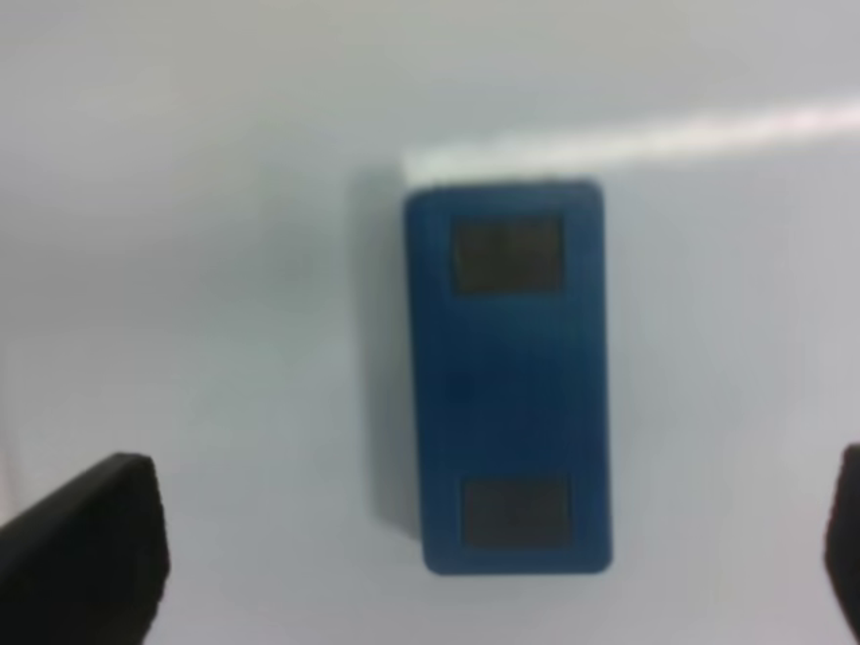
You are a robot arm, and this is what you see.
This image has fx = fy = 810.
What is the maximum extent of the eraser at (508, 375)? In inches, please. Around 4.0 inches.
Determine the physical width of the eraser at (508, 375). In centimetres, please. Around 4.9 centimetres.
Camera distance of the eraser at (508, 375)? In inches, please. Around 8.1 inches.
